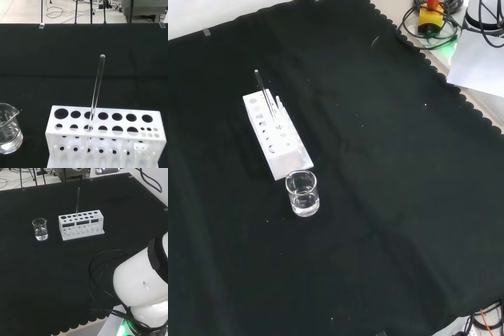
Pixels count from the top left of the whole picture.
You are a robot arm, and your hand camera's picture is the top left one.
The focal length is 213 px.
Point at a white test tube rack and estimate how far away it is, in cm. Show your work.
Location: (105, 136)
Endpoints: (45, 136), (165, 136)
Apparent size = 165 - 45 = 120 px
Physical size: about 22.7 cm
Depth = focal length * physical size / apparent size = 213 * 22.7 / 120 = 40.3 cm
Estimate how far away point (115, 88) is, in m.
0.621
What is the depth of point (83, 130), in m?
0.413
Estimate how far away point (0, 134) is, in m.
0.442
